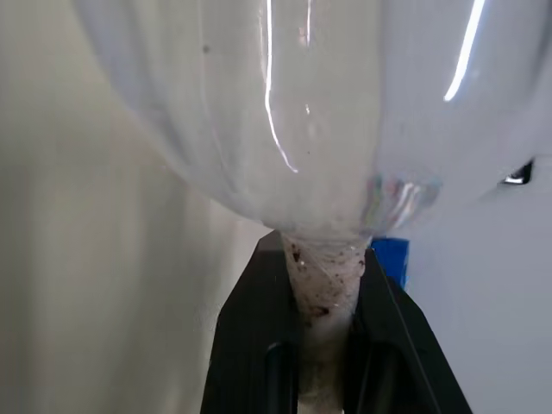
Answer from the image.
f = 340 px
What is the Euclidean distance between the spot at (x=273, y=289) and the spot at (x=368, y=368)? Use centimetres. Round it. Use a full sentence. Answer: The estimated distance from the spot at (x=368, y=368) to the spot at (x=273, y=289) is 2 centimetres.
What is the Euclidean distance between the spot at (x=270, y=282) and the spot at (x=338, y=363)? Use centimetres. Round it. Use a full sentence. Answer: The estimated distance from the spot at (x=338, y=363) to the spot at (x=270, y=282) is 2 centimetres.
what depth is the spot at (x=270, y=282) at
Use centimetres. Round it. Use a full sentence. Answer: From where the picture was taken, the spot at (x=270, y=282) is about 7 centimetres away.
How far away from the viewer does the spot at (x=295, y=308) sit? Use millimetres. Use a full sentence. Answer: The spot at (x=295, y=308) has a depth from the camera of 61 millimetres.
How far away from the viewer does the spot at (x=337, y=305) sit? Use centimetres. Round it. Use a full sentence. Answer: From where the picture was taken, the spot at (x=337, y=305) is about 6 centimetres away.
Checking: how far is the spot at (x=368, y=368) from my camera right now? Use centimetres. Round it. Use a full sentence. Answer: Along the camera's viewing axis, the spot at (x=368, y=368) is 6 centimetres out.
